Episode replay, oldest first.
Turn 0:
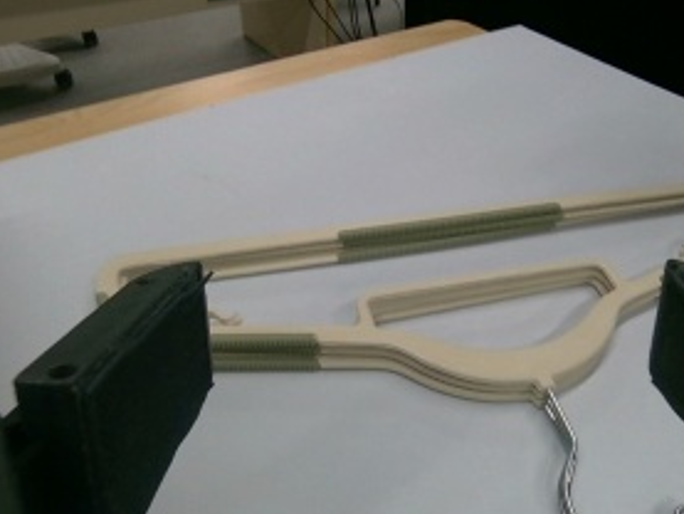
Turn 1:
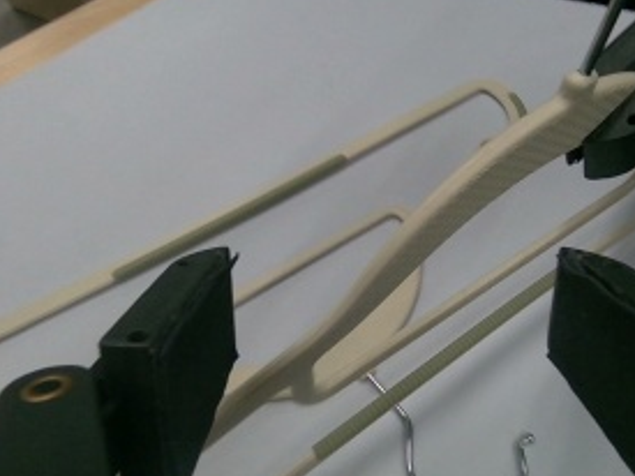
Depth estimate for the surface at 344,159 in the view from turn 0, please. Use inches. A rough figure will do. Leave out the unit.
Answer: 16
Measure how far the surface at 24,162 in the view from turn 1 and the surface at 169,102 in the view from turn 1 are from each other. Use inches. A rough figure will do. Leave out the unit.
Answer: 4
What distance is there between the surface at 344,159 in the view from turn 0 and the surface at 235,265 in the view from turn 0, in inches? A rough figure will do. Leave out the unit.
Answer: 5
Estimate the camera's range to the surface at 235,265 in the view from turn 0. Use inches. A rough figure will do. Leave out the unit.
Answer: 13
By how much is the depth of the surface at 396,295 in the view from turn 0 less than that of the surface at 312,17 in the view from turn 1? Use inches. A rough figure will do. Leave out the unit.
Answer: 6
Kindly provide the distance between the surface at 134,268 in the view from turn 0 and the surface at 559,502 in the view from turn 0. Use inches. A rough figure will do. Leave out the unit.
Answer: 10
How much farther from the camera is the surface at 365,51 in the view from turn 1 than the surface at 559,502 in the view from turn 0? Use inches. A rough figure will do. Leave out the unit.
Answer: 7
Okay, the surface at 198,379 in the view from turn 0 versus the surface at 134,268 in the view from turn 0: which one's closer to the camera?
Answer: surface at 198,379 in the view from turn 0
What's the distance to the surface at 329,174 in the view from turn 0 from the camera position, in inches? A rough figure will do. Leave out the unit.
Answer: 16
